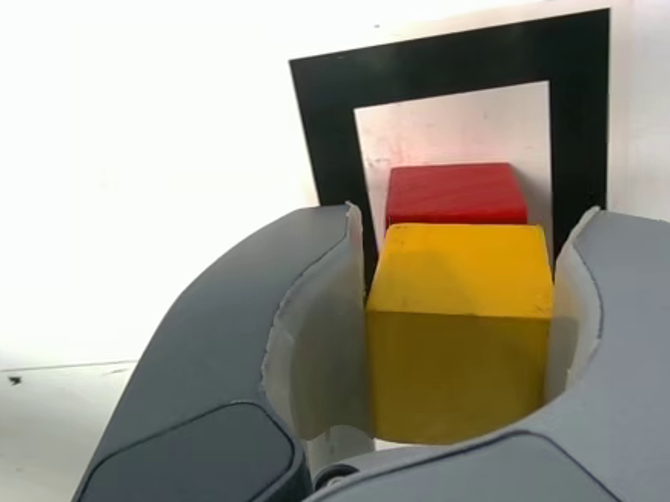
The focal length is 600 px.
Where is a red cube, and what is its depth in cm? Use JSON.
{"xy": [464, 192], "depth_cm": 17.4}
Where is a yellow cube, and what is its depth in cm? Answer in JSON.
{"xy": [447, 358], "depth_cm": 12.2}
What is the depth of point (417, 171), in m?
0.198
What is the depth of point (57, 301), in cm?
24.4
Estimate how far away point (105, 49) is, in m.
0.194
